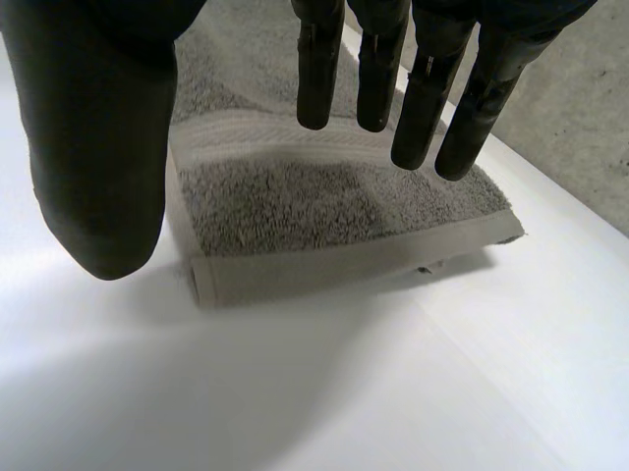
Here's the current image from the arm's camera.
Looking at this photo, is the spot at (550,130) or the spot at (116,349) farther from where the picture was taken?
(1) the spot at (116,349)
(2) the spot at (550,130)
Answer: 2
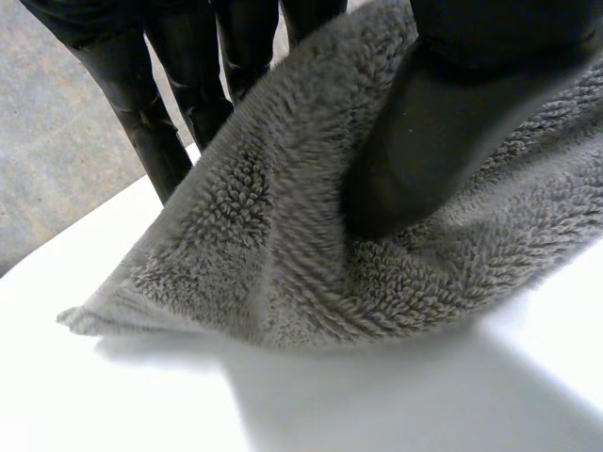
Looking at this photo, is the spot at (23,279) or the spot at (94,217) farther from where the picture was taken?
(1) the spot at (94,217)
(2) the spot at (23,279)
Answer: 1
